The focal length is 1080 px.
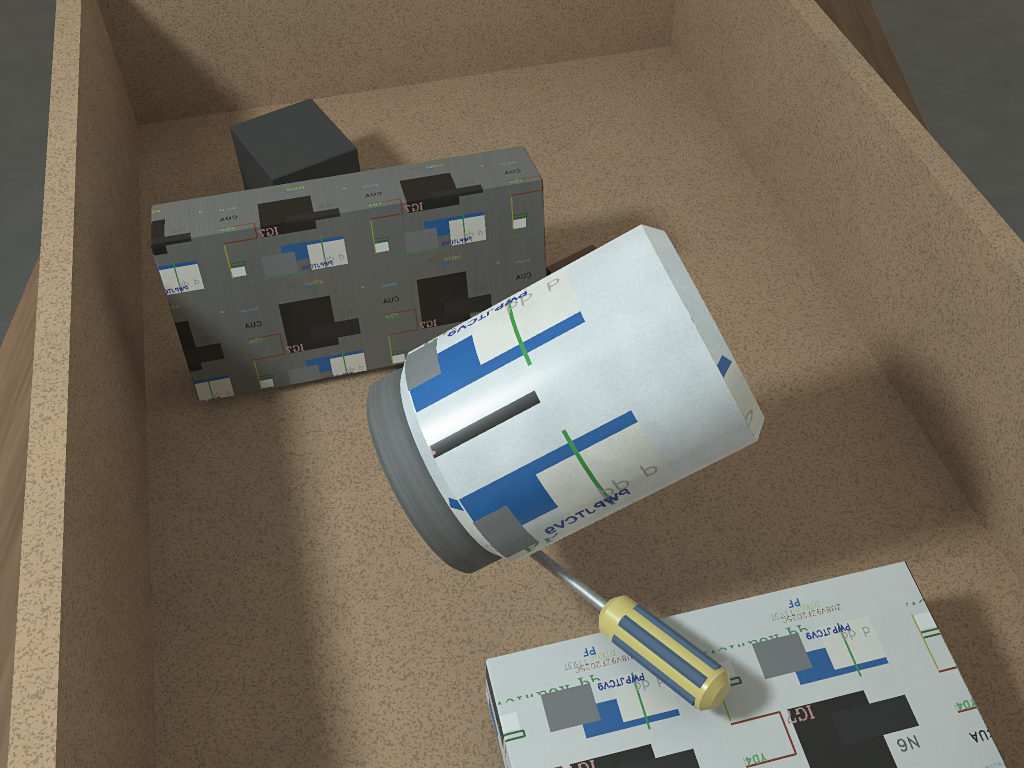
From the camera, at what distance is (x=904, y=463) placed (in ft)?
1.708

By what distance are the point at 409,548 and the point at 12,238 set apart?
4.292 ft

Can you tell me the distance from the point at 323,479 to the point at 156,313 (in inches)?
6.16

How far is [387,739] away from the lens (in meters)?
0.432

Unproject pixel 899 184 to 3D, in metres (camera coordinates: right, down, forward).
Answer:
(0.184, -0.094, 0.511)

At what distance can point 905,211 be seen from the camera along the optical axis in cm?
51.0

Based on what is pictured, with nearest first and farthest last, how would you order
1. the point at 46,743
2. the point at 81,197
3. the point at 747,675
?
the point at 46,743
the point at 747,675
the point at 81,197

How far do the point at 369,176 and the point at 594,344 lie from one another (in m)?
0.213

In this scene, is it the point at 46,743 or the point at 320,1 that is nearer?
the point at 46,743

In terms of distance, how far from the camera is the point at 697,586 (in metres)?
0.477

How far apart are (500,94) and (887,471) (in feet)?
1.225

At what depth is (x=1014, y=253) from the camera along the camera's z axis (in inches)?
17.56

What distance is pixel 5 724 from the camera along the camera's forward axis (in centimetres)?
44.2

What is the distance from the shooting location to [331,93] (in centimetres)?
73.4

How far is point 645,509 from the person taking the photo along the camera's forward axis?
50.5cm

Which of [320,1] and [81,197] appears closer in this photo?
[81,197]

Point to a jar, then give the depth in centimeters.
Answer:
(560, 405), 35.7 centimeters

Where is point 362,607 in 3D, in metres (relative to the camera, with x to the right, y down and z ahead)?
(-0.065, 0.098, 0.472)
